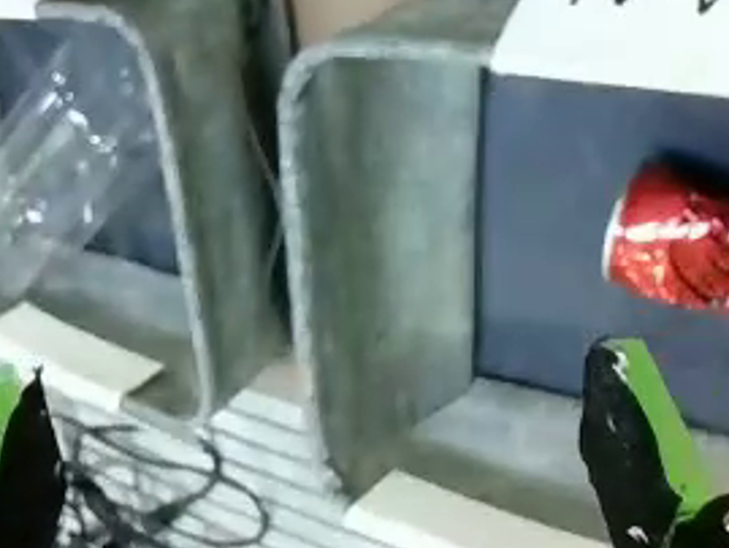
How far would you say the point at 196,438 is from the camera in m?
0.895

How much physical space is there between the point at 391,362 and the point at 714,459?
16.2 cm

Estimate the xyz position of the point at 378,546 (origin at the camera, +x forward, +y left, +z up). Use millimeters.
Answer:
(834, -14, -235)

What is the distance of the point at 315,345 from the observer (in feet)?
1.383

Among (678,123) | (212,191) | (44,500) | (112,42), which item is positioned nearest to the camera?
(44,500)

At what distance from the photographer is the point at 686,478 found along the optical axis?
113mm

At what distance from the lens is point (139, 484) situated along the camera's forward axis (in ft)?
3.185

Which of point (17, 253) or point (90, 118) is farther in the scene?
point (17, 253)

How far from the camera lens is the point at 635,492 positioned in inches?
4.90

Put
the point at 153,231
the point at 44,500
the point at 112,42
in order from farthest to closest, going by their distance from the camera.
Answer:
the point at 153,231, the point at 112,42, the point at 44,500

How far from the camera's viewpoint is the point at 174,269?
59.0 cm

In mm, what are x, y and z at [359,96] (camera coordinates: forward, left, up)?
(407, 2, 74)

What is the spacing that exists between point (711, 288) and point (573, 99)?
102 millimetres

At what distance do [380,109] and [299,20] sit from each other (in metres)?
0.084

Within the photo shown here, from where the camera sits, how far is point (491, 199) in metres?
0.453

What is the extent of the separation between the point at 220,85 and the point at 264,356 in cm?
14.9

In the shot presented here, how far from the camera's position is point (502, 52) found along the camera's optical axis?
31.5 centimetres

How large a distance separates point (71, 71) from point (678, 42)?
37.9 cm

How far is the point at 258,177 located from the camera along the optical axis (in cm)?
47.6

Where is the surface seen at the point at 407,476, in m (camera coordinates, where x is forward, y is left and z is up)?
(0.472, -0.022, -0.098)

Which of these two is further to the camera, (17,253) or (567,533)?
(17,253)

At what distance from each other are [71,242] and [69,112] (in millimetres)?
84

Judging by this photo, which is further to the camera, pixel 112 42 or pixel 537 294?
pixel 112 42
